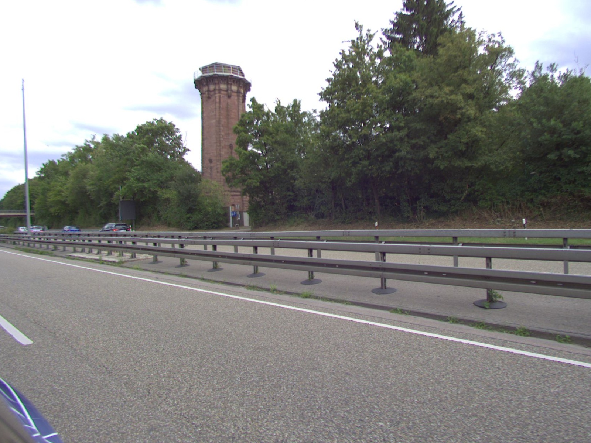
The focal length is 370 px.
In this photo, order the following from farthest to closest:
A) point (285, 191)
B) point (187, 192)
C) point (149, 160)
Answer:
point (149, 160)
point (187, 192)
point (285, 191)

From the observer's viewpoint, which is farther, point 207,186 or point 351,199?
point 207,186

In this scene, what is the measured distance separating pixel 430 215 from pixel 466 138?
5.92 metres

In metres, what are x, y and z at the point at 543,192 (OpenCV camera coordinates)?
(13.75, -1.55, 19.79)

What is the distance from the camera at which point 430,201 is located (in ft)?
81.2

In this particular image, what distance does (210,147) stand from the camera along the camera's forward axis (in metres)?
55.6

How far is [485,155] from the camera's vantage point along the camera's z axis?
21.7 metres

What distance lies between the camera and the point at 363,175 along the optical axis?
2502 centimetres

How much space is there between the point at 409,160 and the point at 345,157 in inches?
176

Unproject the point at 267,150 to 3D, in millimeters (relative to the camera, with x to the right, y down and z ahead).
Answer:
(-2830, -7123, 37875)

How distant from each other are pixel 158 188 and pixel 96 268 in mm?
39553

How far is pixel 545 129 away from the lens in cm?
1825

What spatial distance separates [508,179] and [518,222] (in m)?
2.61

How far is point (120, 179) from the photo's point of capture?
189 ft

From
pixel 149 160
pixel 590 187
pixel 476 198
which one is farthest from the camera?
pixel 149 160

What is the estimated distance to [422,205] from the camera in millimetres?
24559

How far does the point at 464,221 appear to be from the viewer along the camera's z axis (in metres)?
22.8

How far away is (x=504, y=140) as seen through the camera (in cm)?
2152

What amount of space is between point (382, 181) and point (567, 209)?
11001mm

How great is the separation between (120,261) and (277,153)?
74.9 feet

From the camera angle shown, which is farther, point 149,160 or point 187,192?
point 149,160

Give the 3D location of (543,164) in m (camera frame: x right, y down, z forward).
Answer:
(13.69, -3.09, 19.75)

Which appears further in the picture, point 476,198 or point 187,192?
point 187,192
